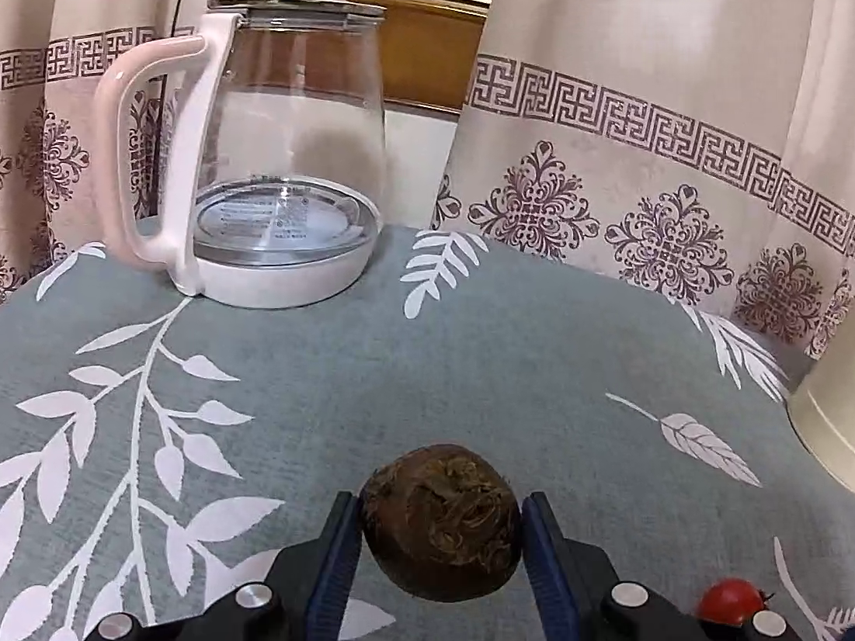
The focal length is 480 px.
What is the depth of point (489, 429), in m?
0.232
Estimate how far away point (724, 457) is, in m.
0.253
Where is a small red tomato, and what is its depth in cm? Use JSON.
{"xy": [729, 601], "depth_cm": 15.5}
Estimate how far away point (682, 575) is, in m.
0.184
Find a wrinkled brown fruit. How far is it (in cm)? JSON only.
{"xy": [440, 521], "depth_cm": 10.8}
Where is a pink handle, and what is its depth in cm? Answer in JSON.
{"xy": [151, 58], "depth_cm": 15.6}
